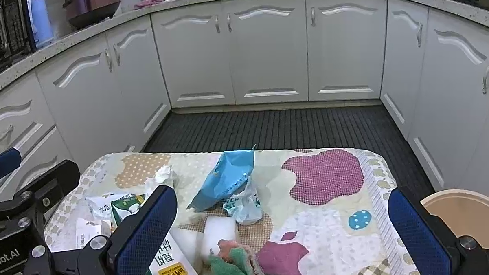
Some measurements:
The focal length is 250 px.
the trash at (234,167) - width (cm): 4
